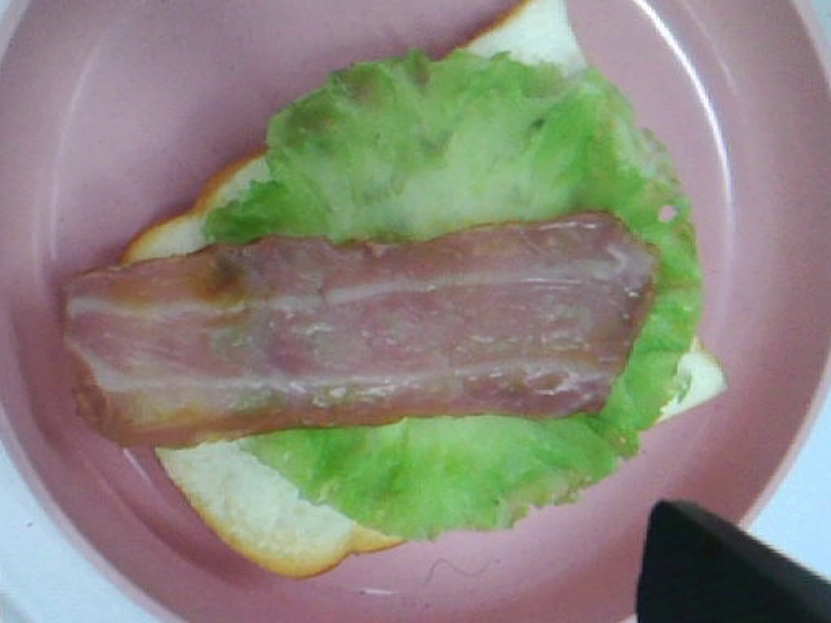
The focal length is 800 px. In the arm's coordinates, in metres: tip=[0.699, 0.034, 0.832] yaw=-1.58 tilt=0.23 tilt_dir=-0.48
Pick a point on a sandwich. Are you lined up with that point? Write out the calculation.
Sandwich: pixel (415, 322)
Spot straight below the gripper: (278, 441)
Error right in the picture ≈ 0.028 m
Error up in the picture ≈ 0.030 m
Picture right, in the arm's axes = (cos(yaw), sin(yaw)) = (cos(-1.58), sin(-1.58)) = (-0.009, -1.000)
Picture up, in the arm's axes = (-sin(yaw), cos(yaw)) = (1.000, -0.009)
Move = error right · picture right + error up · picture up = 0.028 · (-0.009, -1.000) + 0.030 · (1.000, -0.009) = (0.030, -0.028) m
New position = tip + move = (0.699, 0.034) + (0.030, -0.028) = (0.729, 0.006) m
Length of the move = √(0.030² + (-0.028)²) = 0.041 m
Lined up (within 0.02 m)? 0.041 ≥ 0.02, so no
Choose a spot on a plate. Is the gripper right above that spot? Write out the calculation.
Plate: pixel (115, 101)
Spot straight below the gripper: (278, 441)
Error right in the picture ≈ -0.039 m
Error up in the picture ≈ 0.079 m
Picture right, in the arm's axes = (cos(yaw), sin(yaw)) = (cos(-1.58), sin(-1.58)) = (-0.009, -1.000)
Picture up, in the arm's axes = (-sin(yaw), cos(yaw)) = (1.000, -0.009)
Move = error right · picture right + error up · picture up = -0.039 · (-0.009, -1.000) + 0.079 · (1.000, -0.009) = (0.079, 0.038) m
New position = tip + move = (0.699, 0.034) + (0.079, 0.038) = (0.778, 0.072) m
Length of the move = √(0.079² + 0.038²) = 0.088 m
Lined up (within 0.02 m)? 0.088 ≥ 0.02, so no
